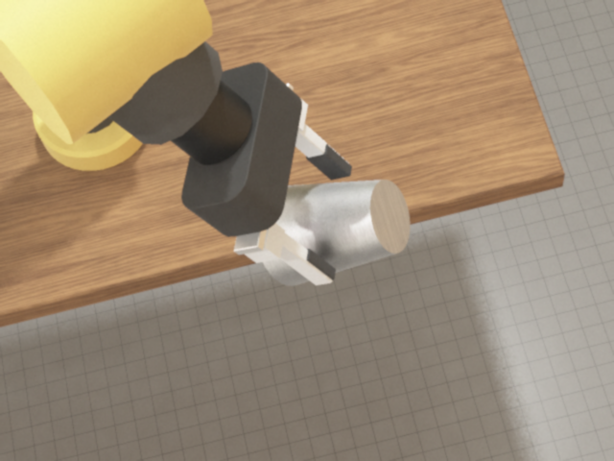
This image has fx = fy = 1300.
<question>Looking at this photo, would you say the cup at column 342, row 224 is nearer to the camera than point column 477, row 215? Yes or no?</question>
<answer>Yes</answer>
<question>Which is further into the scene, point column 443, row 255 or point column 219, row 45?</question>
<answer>Point column 443, row 255</answer>
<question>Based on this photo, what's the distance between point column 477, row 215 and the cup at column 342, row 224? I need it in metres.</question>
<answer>About 1.40 metres</answer>
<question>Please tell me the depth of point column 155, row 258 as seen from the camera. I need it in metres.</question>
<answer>About 1.25 metres</answer>
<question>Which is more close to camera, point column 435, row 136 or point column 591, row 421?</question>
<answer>Point column 435, row 136</answer>
